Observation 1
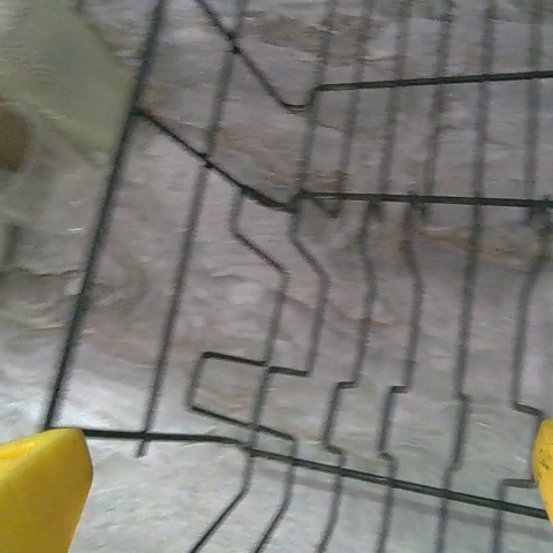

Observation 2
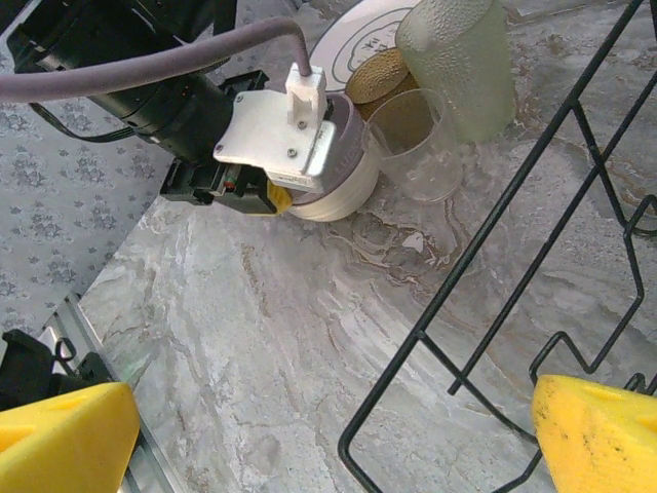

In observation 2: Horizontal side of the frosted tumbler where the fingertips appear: left
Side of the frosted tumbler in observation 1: left.
